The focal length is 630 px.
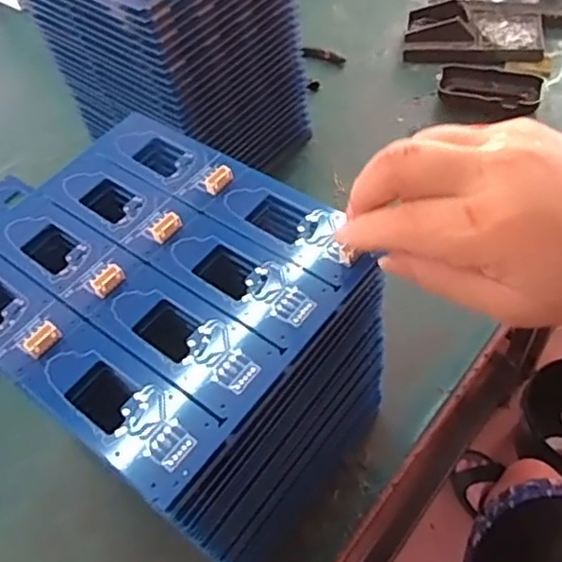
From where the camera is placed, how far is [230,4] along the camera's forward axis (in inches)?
20.18

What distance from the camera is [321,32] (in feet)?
2.62

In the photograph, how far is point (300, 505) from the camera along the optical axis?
465 mm

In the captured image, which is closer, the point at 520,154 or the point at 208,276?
the point at 520,154

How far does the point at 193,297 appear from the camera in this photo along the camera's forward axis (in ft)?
1.01

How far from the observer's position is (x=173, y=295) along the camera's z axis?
1.020 ft

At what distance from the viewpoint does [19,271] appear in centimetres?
33.3

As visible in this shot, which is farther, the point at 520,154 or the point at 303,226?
the point at 303,226

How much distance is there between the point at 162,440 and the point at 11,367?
3.38 inches

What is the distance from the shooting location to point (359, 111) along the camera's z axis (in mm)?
705

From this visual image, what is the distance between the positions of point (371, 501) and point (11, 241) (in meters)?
0.30

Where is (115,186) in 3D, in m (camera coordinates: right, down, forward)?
(-0.094, -0.055, 0.363)

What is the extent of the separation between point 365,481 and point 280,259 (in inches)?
8.93

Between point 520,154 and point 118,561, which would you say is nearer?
point 520,154

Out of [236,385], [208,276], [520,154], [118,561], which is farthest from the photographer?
[118,561]

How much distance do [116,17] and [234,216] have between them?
23.9 cm

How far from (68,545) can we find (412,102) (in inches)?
21.24

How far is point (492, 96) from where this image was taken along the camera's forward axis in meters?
0.66

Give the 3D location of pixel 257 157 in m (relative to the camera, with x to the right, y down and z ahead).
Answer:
(-0.022, -0.122, 0.621)

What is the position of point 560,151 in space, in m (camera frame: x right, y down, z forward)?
(0.116, -0.054, 0.258)

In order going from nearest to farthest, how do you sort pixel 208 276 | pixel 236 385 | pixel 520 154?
pixel 520 154, pixel 236 385, pixel 208 276

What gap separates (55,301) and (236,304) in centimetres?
9.2

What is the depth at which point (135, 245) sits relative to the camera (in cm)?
33.4
